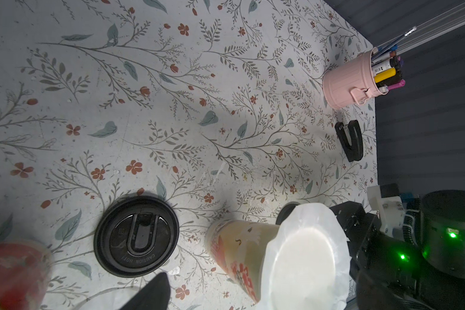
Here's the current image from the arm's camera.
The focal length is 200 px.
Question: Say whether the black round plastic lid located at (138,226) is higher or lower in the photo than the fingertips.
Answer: The black round plastic lid located at (138,226) is higher in the photo.

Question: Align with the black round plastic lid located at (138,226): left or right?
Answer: Left for the black round plastic lid located at (138,226).

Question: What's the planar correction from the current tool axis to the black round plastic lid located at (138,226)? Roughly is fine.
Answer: To center the black round plastic lid located at (138,226) on the tool axis, the gripper moves 14 cm to the left and 8 cm down.

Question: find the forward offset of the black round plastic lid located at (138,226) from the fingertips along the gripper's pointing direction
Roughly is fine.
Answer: About 12 cm along the axis.

